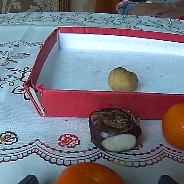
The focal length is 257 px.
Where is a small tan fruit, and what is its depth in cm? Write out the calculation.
Pixel: (122, 79)
Edge pixels: (107, 78), (137, 80)
Apparent span = sqrt((137 - 107)**2 + (80 - 78)**2) = 30 px
Real span ~ 3.2 cm
Depth = focal length * real span / apparent span = 257 * 3.2 / 30 = 27.4 cm
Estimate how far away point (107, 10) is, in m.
1.207
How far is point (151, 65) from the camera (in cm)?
34.9
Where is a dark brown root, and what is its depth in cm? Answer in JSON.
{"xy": [114, 130], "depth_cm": 19.3}
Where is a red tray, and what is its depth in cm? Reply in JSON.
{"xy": [169, 104], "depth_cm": 22.5}
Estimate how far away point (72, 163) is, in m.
0.192
